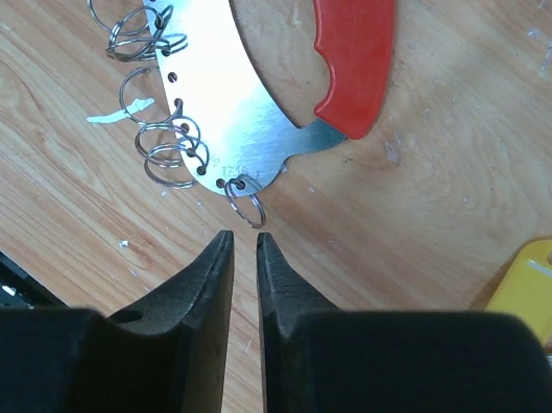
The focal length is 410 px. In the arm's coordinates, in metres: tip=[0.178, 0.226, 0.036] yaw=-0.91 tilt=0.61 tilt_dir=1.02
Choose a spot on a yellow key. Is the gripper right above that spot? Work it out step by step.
Yellow key: pixel (540, 288)
Where the gripper would land: (259, 219)
Offset right in the image ≈ 0.106 m
Offset up in the image ≈ -0.014 m
Image right, in the arm's axes = (cos(yaw), sin(yaw)) = (cos(-0.91), sin(-0.91)) = (0.614, -0.790)
Image up, in the arm's axes = (-sin(yaw), cos(yaw)) = (0.790, 0.614)
Move = offset right * image right + offset up * image up = 0.106 * (0.614, -0.790) + (-0.014) * (0.790, 0.614) = (0.054, -0.092) m
Target = tip + move = (0.178, 0.226) + (0.054, -0.092) = (0.232, 0.134) m
Distance to move = sqrt(0.054^2 + (-0.092)^2) = 0.107 m
Lined up (within 0.02 m)? 0.107 >= 0.02, so no
